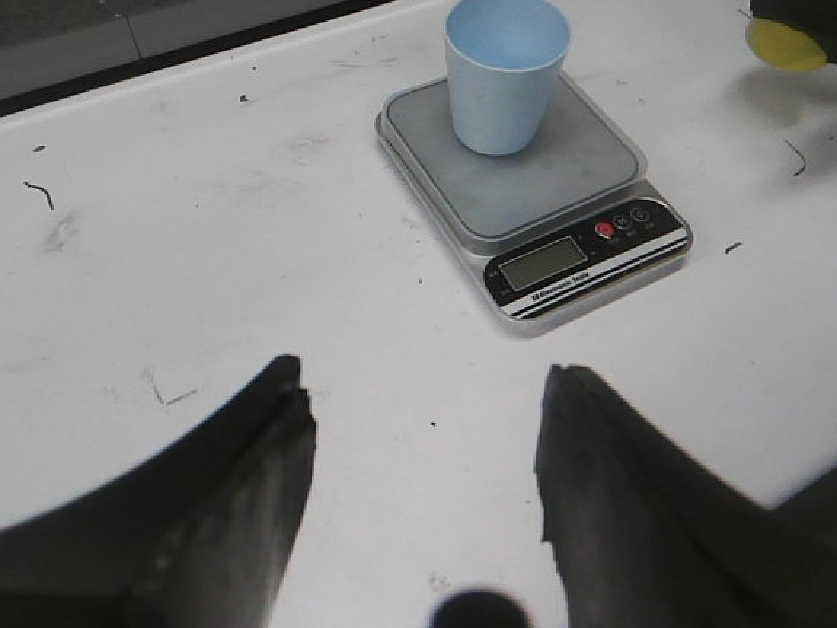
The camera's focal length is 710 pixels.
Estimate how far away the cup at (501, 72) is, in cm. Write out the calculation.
Actual span ≈ 6.5 cm
Opposite edges: (449, 72), (559, 72)
Apparent span = 559 - 449 = 110 px
Depth = focal length × actual span / apparent span = 710 × 6.5 / 110 = 42.0 cm
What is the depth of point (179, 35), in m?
0.56
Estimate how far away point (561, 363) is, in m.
0.43
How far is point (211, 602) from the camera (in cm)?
7.7
